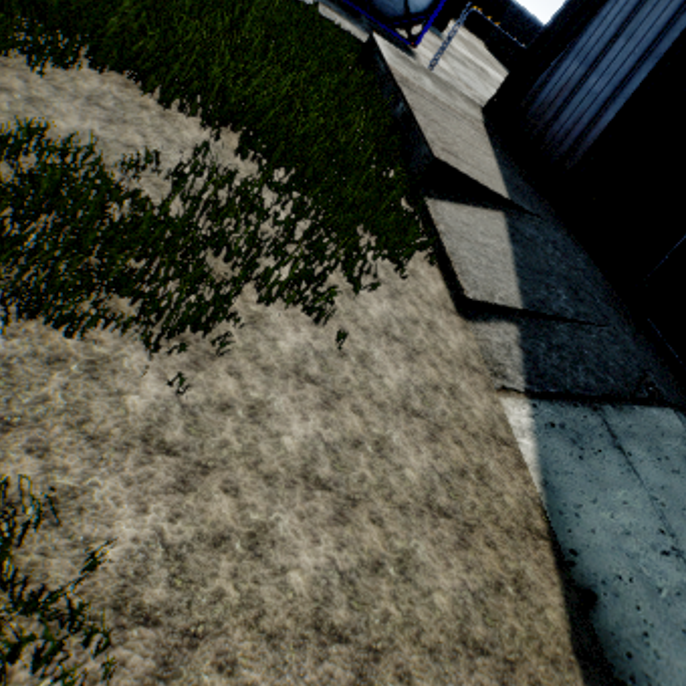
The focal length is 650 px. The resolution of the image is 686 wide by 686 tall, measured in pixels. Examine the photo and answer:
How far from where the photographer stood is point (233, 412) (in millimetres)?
4437

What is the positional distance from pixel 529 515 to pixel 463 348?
2149mm

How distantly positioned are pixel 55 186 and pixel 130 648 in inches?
134

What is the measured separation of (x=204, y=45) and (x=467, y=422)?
6.31 meters

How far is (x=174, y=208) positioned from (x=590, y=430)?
449cm

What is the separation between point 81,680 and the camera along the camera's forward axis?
2.90 metres

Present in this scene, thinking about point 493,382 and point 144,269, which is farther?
point 493,382

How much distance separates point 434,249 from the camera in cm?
859

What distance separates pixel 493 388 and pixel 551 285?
8.62 feet

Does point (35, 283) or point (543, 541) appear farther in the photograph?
point (543, 541)

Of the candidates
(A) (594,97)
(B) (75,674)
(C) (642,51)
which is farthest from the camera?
(A) (594,97)

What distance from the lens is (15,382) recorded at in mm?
3818

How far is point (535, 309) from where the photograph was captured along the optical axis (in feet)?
25.5

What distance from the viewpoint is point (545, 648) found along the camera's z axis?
4226mm

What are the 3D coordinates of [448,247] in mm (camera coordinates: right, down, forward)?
(1442, -1276, 8366)

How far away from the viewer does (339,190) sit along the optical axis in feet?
26.1

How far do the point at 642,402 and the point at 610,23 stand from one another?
9.38 m

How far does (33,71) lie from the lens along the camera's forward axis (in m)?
6.37

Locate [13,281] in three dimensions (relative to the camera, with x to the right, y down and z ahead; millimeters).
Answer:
(-1819, -364, 4071)

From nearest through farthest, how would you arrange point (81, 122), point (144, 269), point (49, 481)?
point (49, 481) < point (144, 269) < point (81, 122)

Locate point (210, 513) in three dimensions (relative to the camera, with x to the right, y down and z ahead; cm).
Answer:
(-68, 93, 378)

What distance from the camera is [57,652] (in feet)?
8.79

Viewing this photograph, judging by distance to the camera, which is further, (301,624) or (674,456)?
(674,456)
